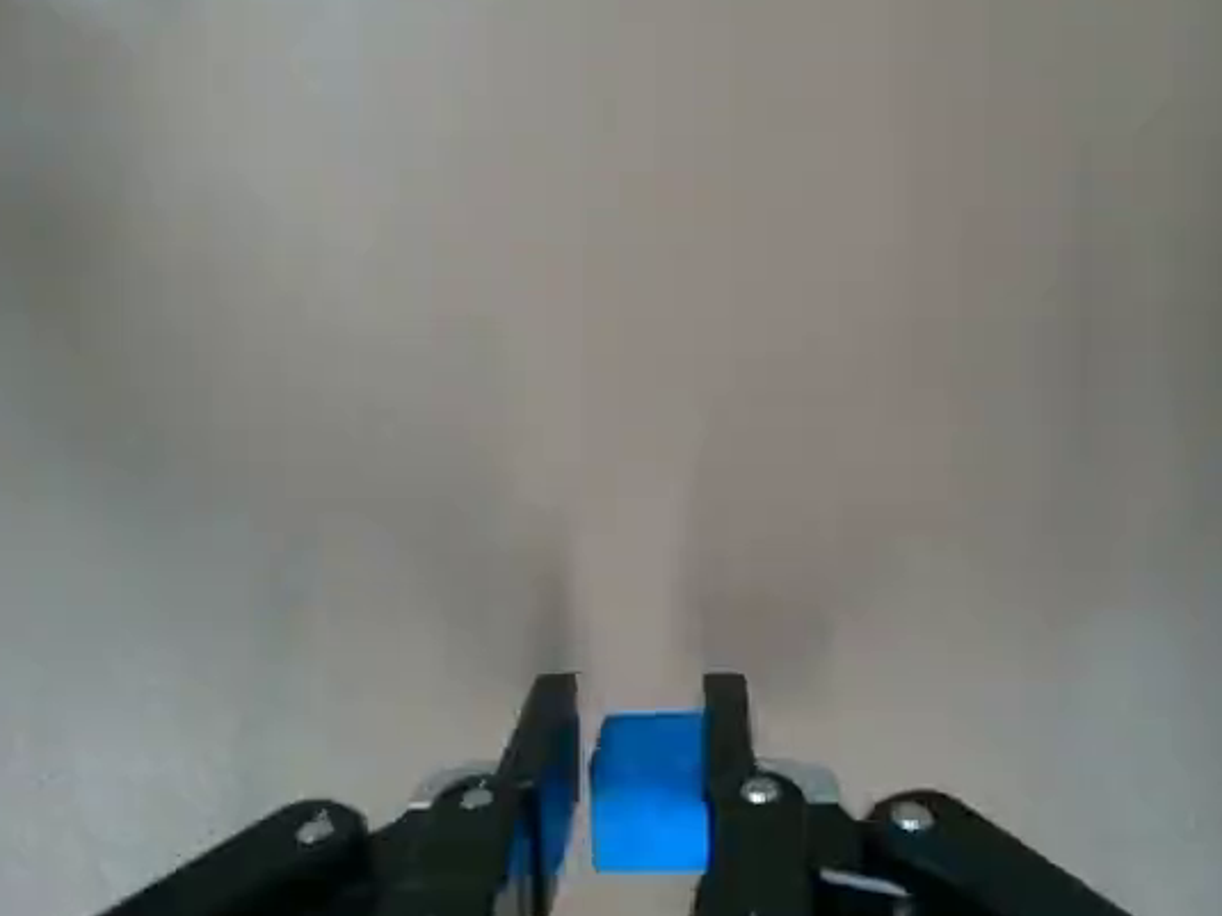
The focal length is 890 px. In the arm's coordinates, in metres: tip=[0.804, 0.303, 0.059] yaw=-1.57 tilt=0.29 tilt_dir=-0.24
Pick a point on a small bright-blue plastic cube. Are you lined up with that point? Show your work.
Small bright-blue plastic cube: pixel (647, 786)
Spot straight below the gripper: (646, 713)
Error right in the picture ~ 0.000 m
Error up in the picture ~ -0.009 m
Picture right, in the arm's axes = (cos(yaw), sin(yaw)) = (cos(-1.57), sin(-1.57)) = (0.001, -1.000)
Picture up, in the arm's axes = (-sin(yaw), cos(yaw)) = (1.000, 0.001)
Move = error right * picture right + error up * picture up = 0.000 * (0.001, -1.000) + (-0.009) * (1.000, 0.001) = (-0.009, 0.000) m
Goal = tip + move = (0.804, 0.303) + (-0.009, 0.000) = (0.795, 0.303) m
Distance to move = sqrt((-0.009)**2 + 0.000**2) = 0.009 m
Lined up (within 0.02 m)? 0.009 < 0.02, so yes
